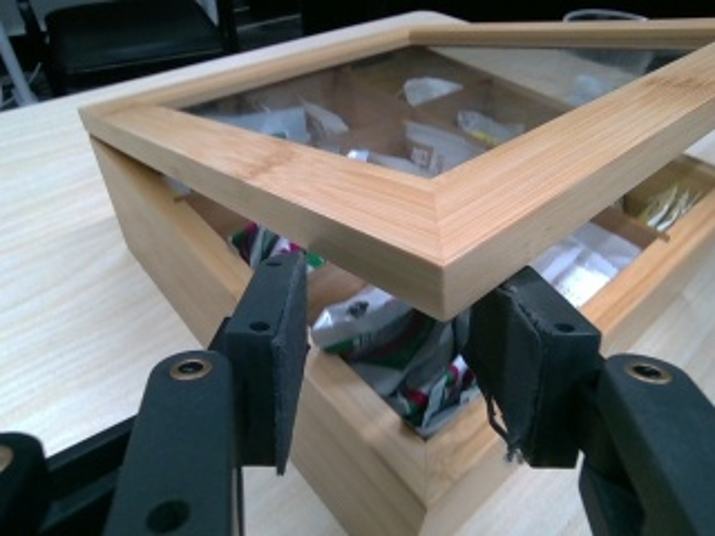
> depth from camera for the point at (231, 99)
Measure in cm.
26.2 cm
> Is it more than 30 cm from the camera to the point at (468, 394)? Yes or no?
No
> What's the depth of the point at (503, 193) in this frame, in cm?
9.1 cm
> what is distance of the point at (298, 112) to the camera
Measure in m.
0.269 m
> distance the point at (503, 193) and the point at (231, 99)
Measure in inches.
8.3 in
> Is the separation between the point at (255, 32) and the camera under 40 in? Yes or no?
No
